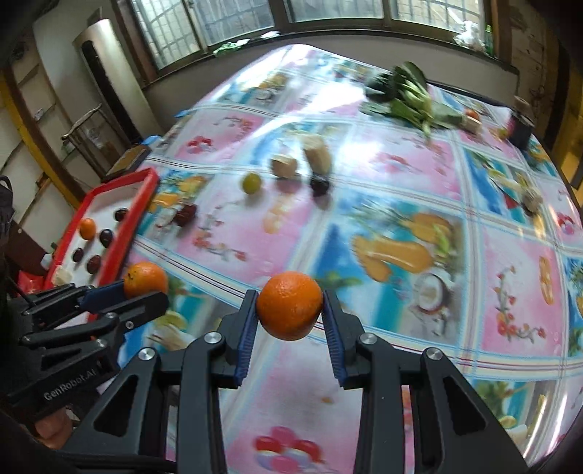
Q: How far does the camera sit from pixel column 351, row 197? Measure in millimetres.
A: Its depth is about 211 millimeters.
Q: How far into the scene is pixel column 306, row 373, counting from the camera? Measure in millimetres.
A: 132 millimeters from the camera.
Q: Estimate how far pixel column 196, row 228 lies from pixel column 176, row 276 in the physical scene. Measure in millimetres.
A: Around 59 millimeters, point to point.
